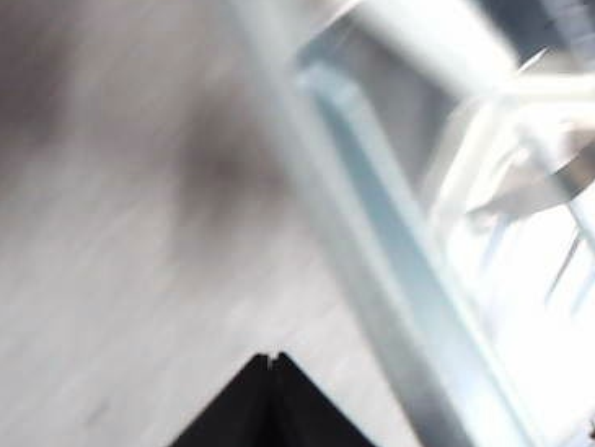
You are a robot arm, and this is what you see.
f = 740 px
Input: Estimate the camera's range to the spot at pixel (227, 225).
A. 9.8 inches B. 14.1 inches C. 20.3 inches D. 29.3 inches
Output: A. 9.8 inches
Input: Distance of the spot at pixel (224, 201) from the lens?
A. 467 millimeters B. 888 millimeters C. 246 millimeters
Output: C. 246 millimeters
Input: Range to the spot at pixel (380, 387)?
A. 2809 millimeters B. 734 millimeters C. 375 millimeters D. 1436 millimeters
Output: C. 375 millimeters
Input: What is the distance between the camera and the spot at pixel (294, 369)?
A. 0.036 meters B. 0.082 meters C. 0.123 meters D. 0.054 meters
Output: C. 0.123 meters
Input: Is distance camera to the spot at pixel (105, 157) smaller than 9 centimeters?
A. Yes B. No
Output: B. No
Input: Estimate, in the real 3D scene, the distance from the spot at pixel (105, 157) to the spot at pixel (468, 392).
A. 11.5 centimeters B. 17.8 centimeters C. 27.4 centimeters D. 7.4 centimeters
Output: A. 11.5 centimeters
